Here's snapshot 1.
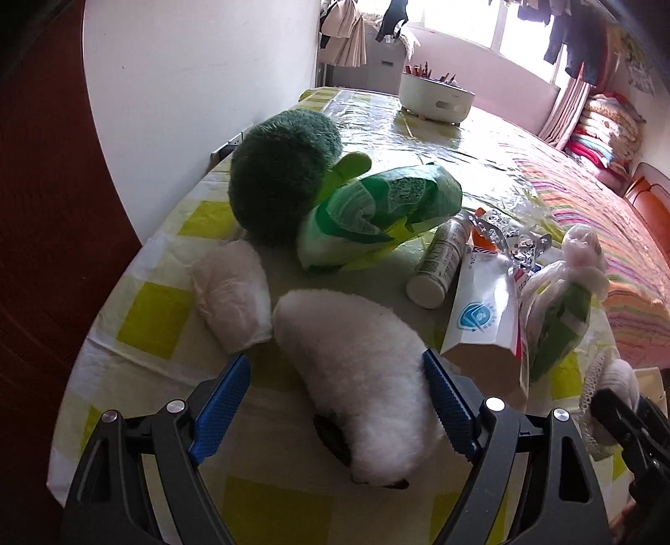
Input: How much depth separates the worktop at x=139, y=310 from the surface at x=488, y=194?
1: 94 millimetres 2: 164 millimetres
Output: 2: 164 millimetres
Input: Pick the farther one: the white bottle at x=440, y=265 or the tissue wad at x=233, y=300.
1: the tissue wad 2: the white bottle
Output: 2: the white bottle
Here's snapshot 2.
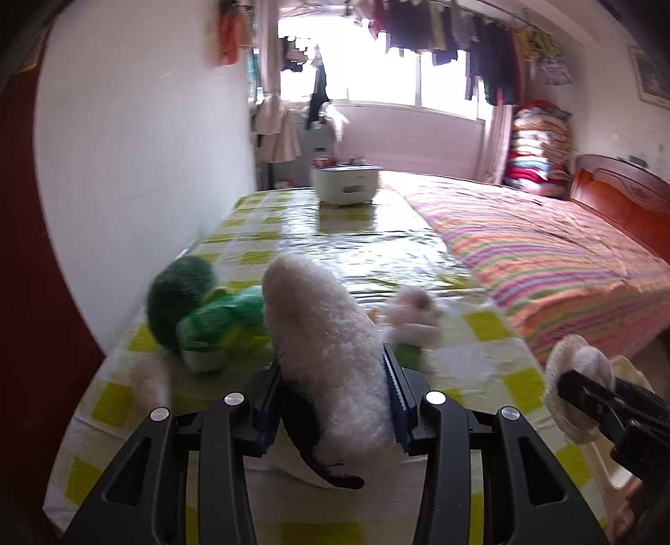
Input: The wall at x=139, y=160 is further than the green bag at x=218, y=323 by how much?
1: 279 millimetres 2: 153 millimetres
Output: 1: 279 millimetres
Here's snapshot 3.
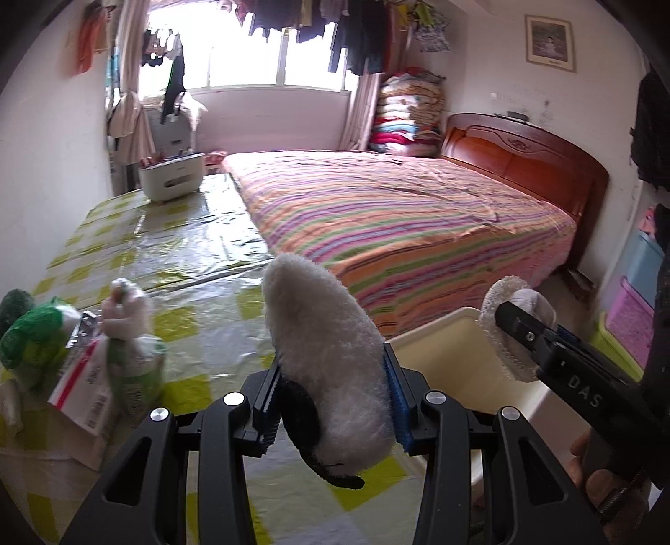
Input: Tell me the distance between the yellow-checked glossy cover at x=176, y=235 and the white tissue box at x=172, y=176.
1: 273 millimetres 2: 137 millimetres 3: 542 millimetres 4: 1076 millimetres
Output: 1: 273 millimetres
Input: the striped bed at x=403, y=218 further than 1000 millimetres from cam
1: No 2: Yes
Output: 1: No
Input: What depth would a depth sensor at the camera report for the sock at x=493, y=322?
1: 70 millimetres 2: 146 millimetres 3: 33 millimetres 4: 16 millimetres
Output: 2: 146 millimetres
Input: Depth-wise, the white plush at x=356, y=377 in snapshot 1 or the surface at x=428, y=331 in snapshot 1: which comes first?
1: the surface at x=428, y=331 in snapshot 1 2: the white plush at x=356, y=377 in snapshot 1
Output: 2: the white plush at x=356, y=377 in snapshot 1
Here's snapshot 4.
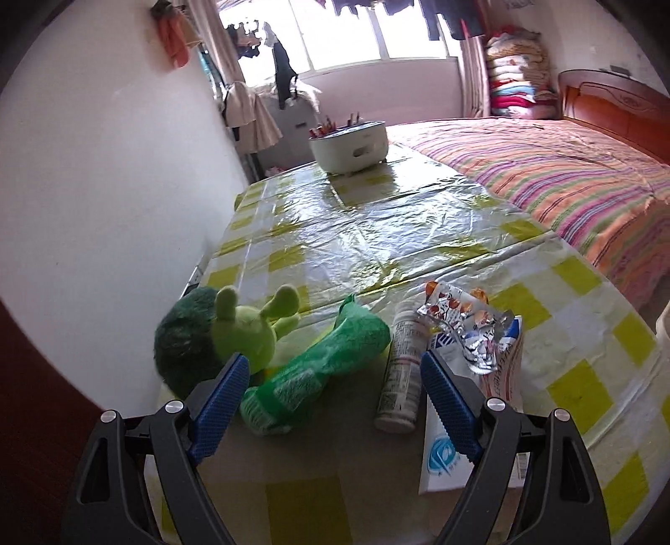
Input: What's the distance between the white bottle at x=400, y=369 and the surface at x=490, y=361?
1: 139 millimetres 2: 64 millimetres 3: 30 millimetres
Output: 2: 64 millimetres
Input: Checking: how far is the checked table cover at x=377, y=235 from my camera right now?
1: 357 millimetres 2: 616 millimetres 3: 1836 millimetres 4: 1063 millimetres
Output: 1: 357 millimetres
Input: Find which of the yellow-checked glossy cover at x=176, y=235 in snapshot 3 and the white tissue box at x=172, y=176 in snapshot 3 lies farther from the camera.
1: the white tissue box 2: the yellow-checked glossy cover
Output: 1: the white tissue box
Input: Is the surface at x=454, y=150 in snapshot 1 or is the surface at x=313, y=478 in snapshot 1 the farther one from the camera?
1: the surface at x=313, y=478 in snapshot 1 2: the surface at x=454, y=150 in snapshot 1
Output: 2: the surface at x=454, y=150 in snapshot 1
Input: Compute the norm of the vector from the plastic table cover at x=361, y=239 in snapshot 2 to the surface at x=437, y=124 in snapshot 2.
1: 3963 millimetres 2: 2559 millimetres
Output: 2: 2559 millimetres
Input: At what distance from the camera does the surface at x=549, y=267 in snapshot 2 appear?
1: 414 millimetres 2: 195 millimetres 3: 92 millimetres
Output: 1: 414 millimetres
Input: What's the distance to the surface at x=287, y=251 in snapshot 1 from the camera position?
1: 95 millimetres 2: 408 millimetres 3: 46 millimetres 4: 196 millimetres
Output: 4: 196 millimetres
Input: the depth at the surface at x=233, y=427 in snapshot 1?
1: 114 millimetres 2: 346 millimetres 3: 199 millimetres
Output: 1: 114 millimetres
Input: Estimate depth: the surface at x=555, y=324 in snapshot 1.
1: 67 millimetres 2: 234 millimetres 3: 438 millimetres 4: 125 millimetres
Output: 4: 125 millimetres
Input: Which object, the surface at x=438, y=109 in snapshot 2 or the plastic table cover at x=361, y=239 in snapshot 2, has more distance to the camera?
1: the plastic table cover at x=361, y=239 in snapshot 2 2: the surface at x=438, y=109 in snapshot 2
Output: 2: the surface at x=438, y=109 in snapshot 2
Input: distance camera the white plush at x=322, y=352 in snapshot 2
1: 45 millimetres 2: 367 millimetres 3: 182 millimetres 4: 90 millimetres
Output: 4: 90 millimetres
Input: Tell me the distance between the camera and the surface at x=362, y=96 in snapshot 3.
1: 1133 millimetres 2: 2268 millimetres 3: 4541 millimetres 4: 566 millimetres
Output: 2: 2268 millimetres
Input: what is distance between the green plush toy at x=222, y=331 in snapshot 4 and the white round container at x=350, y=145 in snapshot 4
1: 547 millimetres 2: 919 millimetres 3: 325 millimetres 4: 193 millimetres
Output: 1: 547 millimetres
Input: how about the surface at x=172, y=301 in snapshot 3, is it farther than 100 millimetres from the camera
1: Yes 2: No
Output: 1: Yes
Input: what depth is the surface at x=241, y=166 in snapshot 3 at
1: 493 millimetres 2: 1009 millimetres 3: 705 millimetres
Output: 2: 1009 millimetres
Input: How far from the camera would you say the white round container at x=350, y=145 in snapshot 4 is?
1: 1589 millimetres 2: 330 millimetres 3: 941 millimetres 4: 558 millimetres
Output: 4: 558 millimetres
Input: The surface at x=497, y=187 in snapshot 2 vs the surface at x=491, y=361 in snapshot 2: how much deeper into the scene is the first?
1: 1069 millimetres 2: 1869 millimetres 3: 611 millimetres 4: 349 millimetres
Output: 1: 1069 millimetres
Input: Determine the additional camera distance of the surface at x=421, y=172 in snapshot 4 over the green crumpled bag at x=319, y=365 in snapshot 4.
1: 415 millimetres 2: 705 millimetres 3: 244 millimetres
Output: 1: 415 millimetres
